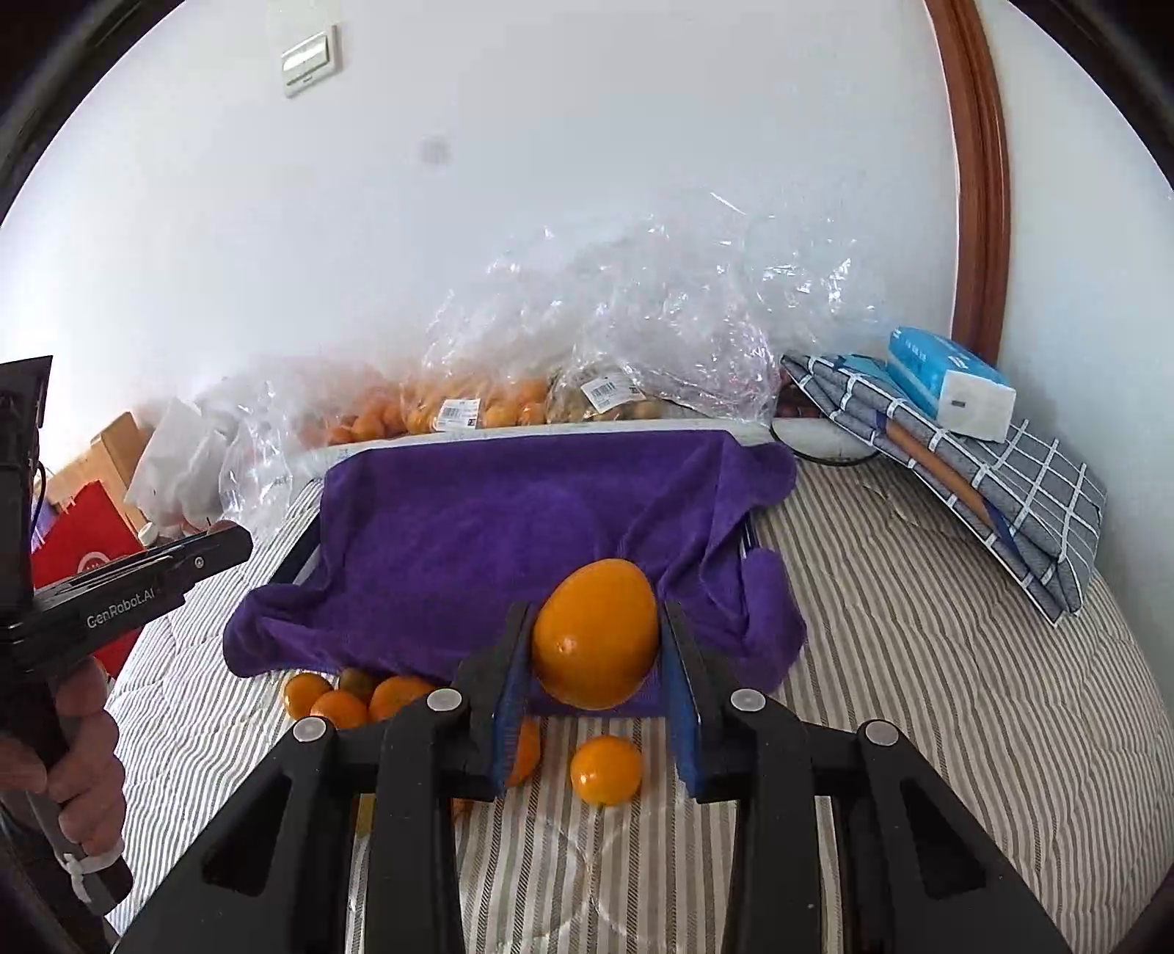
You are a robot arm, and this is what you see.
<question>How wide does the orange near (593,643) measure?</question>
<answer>Just about 3.1 cm.</answer>
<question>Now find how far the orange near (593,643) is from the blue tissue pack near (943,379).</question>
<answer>It comes to 37.0 cm.</answer>
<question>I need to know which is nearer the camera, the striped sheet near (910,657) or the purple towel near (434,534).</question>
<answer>I'd say the striped sheet.</answer>
